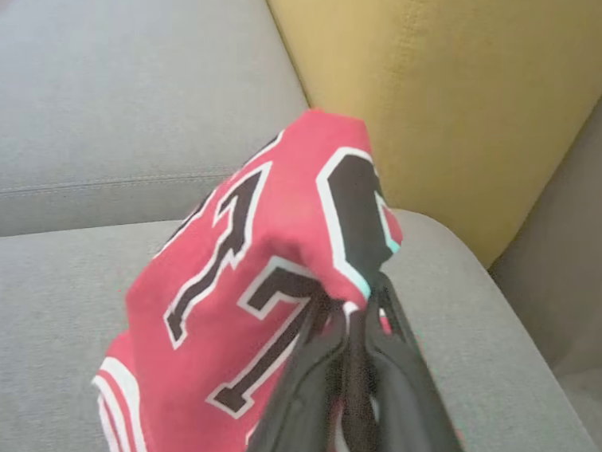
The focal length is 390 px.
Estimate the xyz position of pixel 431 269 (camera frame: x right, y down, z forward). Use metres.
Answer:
(0.127, 0.043, 0.370)

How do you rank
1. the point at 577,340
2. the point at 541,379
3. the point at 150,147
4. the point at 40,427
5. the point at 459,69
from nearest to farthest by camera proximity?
the point at 40,427
the point at 541,379
the point at 459,69
the point at 150,147
the point at 577,340

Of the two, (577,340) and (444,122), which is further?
(577,340)

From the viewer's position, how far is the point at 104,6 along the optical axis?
86.3 cm

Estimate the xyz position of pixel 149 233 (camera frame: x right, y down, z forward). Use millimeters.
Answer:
(-141, 8, 390)

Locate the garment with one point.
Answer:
(254, 253)

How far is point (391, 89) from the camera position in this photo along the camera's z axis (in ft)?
1.405

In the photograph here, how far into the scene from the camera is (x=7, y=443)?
236 mm

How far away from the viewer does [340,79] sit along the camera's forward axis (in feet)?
1.771

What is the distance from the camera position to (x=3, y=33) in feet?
2.473

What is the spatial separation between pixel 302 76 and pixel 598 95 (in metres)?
0.505

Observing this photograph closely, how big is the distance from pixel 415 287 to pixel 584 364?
608 millimetres

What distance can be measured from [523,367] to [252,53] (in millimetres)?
669

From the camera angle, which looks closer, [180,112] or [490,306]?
[490,306]

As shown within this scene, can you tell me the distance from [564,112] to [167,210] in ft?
1.626

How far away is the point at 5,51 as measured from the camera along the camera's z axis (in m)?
0.694

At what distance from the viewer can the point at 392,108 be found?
0.438 meters

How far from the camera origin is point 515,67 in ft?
1.306
